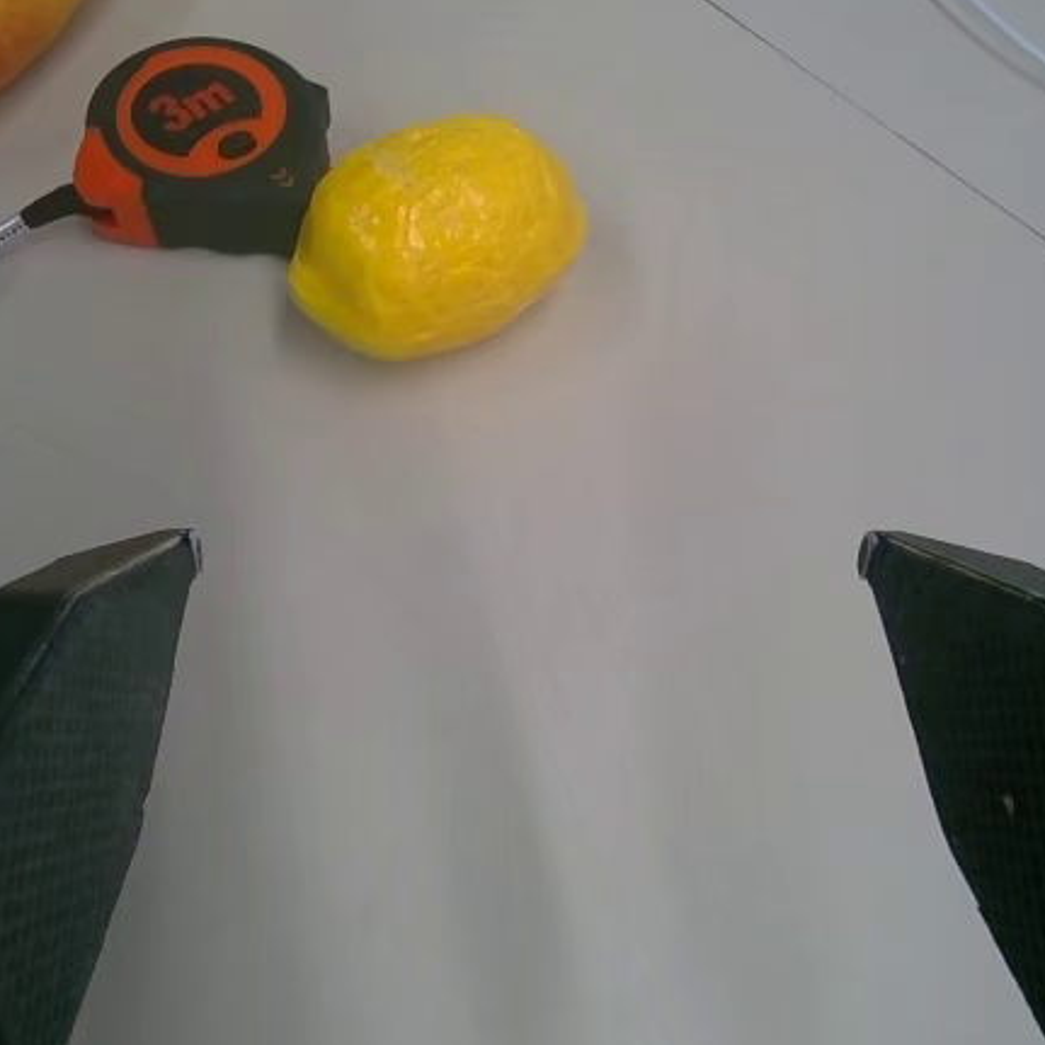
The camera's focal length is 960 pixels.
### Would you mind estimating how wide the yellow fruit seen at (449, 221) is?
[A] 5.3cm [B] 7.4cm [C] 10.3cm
A

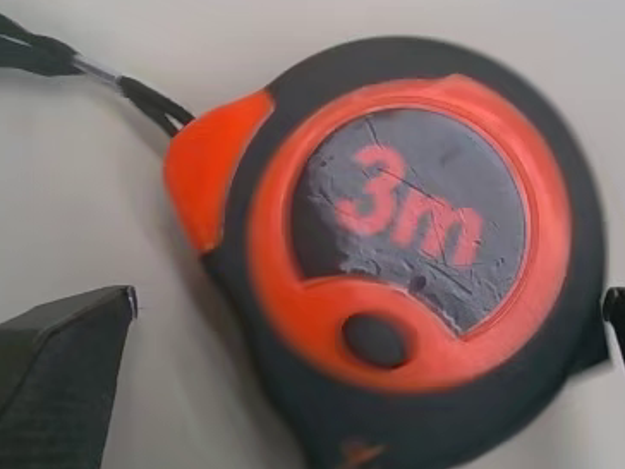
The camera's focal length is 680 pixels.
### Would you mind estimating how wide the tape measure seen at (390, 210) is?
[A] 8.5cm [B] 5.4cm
B

